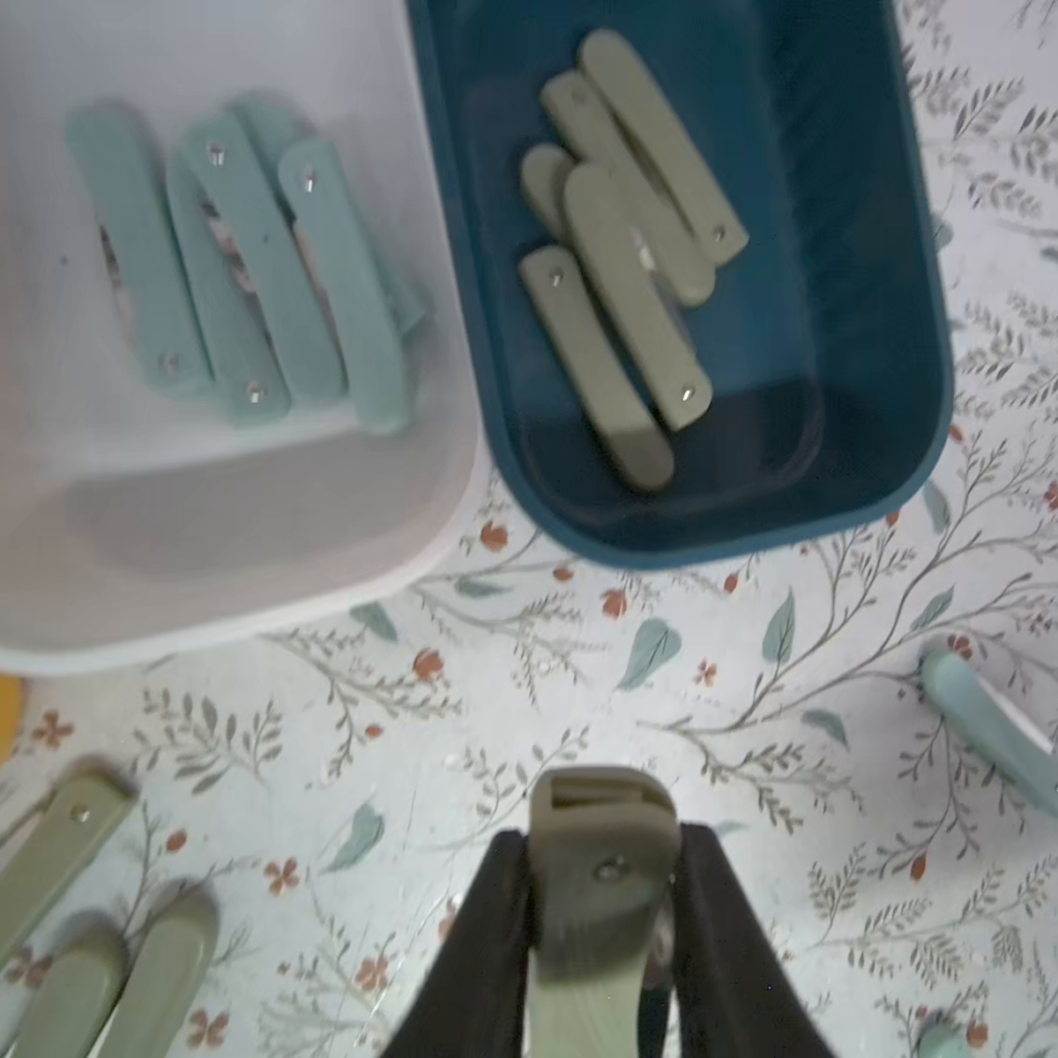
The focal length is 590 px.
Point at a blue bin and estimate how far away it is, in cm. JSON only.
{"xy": [819, 328], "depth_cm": 25.4}
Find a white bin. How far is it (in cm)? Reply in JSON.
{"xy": [67, 523], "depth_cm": 20.2}
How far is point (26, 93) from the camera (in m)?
0.20
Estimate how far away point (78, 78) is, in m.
0.21
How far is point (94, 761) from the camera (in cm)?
20.9
